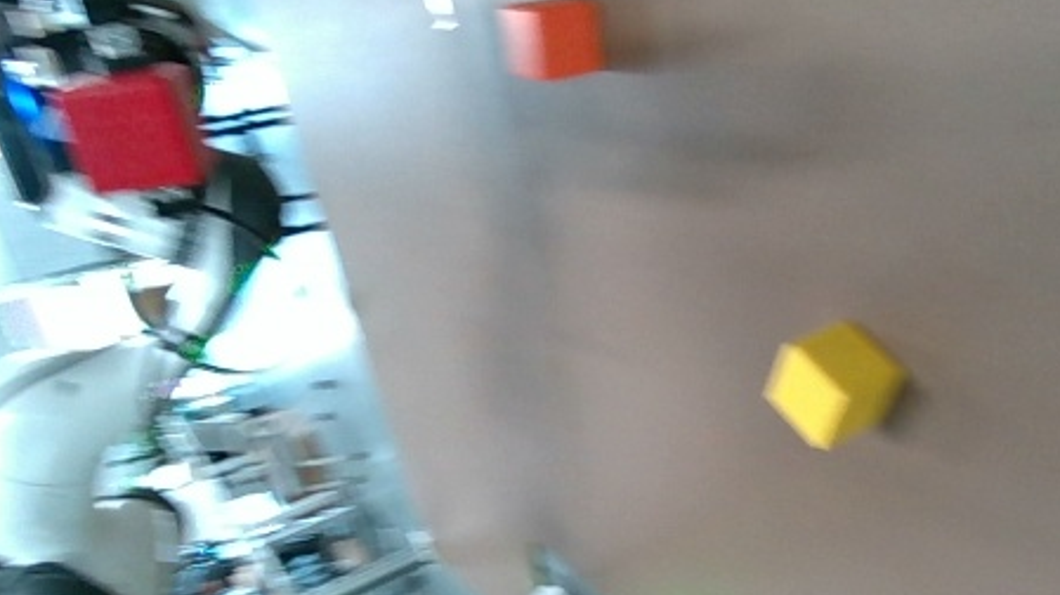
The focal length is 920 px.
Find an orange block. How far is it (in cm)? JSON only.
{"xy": [551, 36], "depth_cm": 62.9}
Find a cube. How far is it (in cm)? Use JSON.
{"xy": [834, 383], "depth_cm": 51.4}
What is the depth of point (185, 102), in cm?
56.2
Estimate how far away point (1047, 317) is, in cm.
43.6
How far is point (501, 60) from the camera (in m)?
0.782
